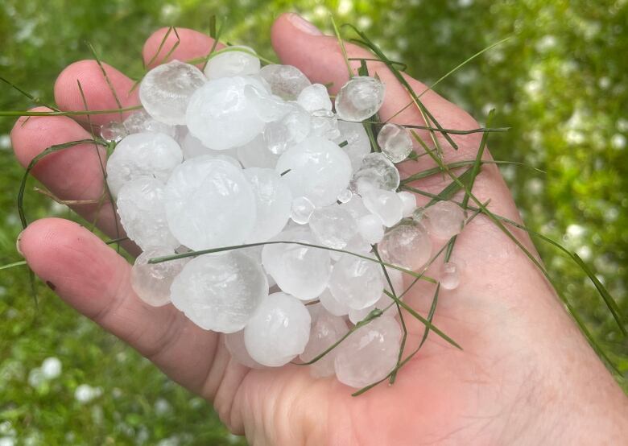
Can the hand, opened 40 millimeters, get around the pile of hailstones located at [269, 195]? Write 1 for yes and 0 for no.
0
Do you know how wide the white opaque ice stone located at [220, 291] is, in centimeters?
2.4 centimeters.
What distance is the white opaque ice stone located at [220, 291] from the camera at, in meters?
0.218 meters.
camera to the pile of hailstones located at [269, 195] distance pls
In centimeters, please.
22.5 centimeters.
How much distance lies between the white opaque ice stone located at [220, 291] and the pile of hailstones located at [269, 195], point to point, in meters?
0.027 meters.
